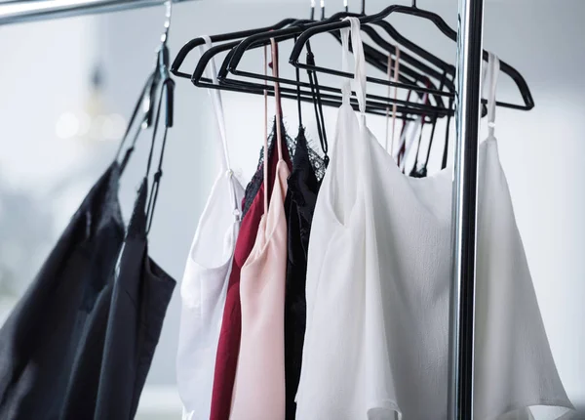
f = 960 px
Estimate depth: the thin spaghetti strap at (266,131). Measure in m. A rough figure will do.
~1.33m
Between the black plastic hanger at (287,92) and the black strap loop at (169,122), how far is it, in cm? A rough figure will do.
~21cm
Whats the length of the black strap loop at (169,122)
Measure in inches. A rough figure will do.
~9in
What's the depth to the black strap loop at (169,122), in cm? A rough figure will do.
~144cm
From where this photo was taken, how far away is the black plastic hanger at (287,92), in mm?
~1324mm
